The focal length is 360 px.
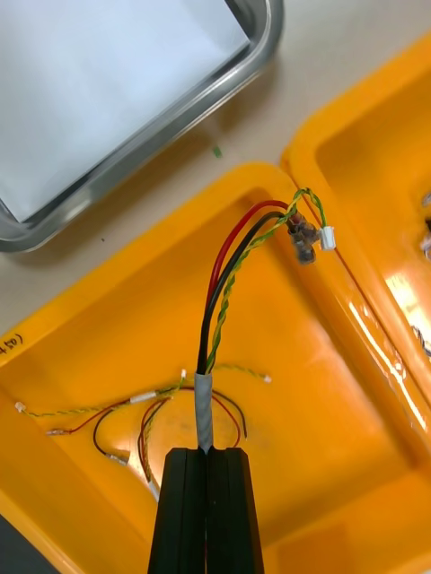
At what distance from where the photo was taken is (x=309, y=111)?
25.5 cm

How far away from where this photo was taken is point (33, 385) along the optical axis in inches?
12.08

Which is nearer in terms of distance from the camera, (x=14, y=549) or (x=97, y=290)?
(x=97, y=290)

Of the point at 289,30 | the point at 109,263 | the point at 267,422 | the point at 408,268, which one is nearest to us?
the point at 109,263

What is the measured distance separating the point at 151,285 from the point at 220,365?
0.09 m

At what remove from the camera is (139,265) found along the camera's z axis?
0.22 metres

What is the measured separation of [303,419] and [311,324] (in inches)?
3.57

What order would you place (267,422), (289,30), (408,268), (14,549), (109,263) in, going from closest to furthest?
(109,263), (289,30), (408,268), (267,422), (14,549)

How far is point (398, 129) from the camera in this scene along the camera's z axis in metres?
0.26

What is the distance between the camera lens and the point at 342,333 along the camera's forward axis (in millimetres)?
277

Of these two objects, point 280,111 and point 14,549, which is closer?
point 280,111

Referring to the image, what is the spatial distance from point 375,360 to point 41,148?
0.914 ft

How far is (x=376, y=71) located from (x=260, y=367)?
223 millimetres

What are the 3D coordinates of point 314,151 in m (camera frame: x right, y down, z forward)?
(0.061, -0.077, 0.200)

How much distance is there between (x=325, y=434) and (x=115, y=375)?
196 millimetres

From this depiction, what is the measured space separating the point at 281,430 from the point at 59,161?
290mm

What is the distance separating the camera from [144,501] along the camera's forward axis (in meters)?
0.34

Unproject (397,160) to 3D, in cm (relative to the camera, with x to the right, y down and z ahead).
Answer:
(14.1, -9.4, 26.2)

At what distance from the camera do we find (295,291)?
0.29 m

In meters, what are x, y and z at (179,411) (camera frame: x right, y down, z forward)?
(-0.025, 0.111, 0.314)

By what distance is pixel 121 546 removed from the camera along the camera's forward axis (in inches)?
12.77

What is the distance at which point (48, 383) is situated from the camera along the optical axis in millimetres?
307

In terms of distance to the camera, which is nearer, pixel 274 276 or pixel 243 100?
pixel 243 100
